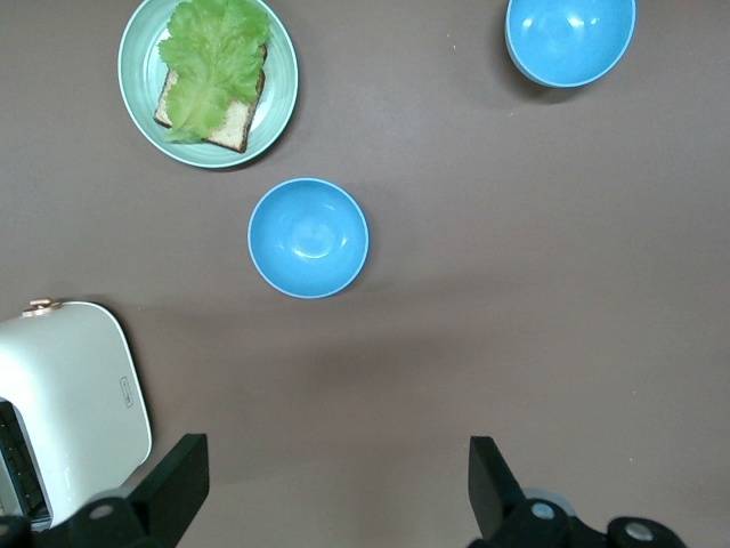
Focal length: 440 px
Has pixel <167, 33> got more than 100 cm of space between it and the camera?
A) No
B) Yes
-> A
Which object has the greater depth, pixel <98, 199> or pixel <626, 21>?
A) pixel <626, 21>
B) pixel <98, 199>
-> B
How far does the camera sit from pixel <427, 113>?
A) 52 cm
B) 24 cm
-> A
How far away does pixel <679, 474> sit from the point where this was shot?
A) 22 cm
B) 97 cm
C) 36 cm
D) 59 cm
-> D
How far away from the viewer does pixel <169, 118> sit?
A) 50 cm
B) 98 cm
C) 192 cm
-> A
What's the depth to pixel <289, 151>?
A) 53 cm
B) 38 cm
-> A
